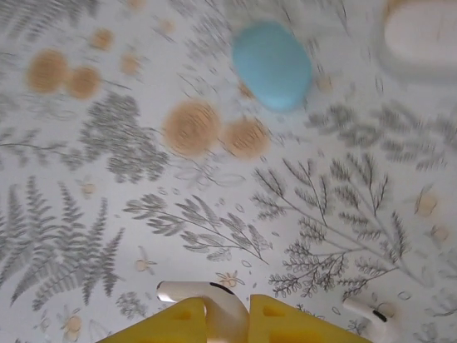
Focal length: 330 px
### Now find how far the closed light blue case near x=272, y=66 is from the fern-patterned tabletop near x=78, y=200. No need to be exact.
17 centimeters.

